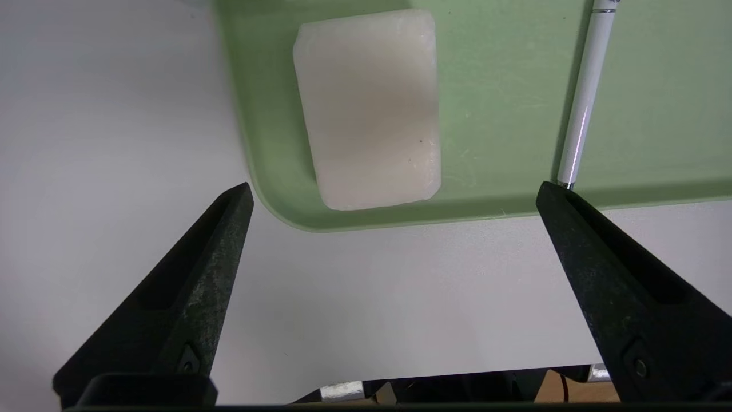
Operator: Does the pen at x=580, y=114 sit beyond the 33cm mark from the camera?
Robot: nope
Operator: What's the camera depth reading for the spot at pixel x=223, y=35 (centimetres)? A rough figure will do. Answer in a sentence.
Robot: That's 17cm.
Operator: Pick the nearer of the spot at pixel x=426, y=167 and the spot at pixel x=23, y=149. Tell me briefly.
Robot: The spot at pixel x=426, y=167, I think.
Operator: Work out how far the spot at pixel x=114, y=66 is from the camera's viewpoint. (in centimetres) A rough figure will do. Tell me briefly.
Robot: Close to 18cm.
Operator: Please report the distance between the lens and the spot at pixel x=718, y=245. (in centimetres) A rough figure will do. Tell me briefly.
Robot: Close to 23cm.
